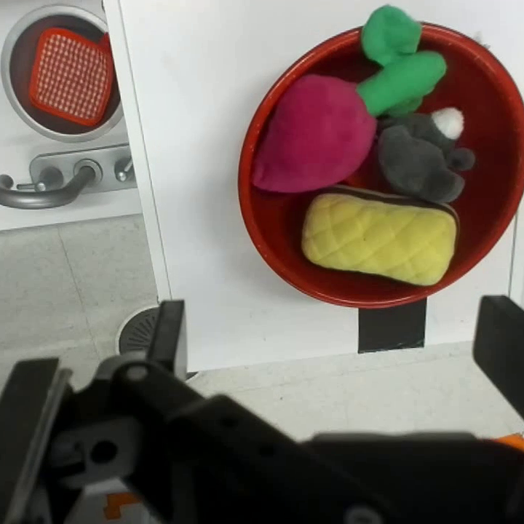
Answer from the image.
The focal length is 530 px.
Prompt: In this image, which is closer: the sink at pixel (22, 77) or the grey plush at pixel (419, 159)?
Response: grey plush

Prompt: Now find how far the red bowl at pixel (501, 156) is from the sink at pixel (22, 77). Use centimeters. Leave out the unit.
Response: 57.3

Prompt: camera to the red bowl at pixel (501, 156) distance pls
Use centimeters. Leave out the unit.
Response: 29.7

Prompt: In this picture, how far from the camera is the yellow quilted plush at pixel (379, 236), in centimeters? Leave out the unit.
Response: 29.3

